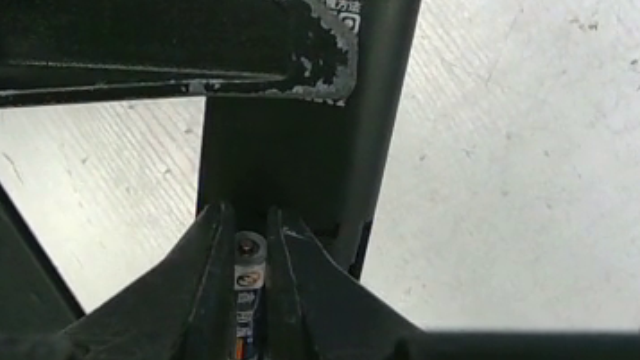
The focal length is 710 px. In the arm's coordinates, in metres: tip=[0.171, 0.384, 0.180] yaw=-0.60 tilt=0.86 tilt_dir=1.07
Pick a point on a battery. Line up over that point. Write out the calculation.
Battery: pixel (251, 244)
Spot straight below the gripper: (250, 219)
Gap right in the image: about 0.000 m
Gap up in the image: about -0.006 m
Image right, in the arm's axes = (cos(yaw), sin(yaw)) = (cos(-0.60), sin(-0.60)) = (0.825, -0.565)
Image up, in the arm's axes = (-sin(yaw), cos(yaw)) = (0.565, 0.825)
Move = gap right * image right + gap up * image up = 0.000 * (0.825, -0.565) + (-0.006) * (0.565, 0.825) = (-0.003, -0.005) m
Goal = tip + move = (0.171, 0.384) + (-0.003, -0.005) = (0.168, 0.379) m
Distance to move = sqrt((-0.003)^2 + (-0.005)^2) = 0.006 m
Already lined up (within 0.02 m)? 0.006 < 0.02, so yes
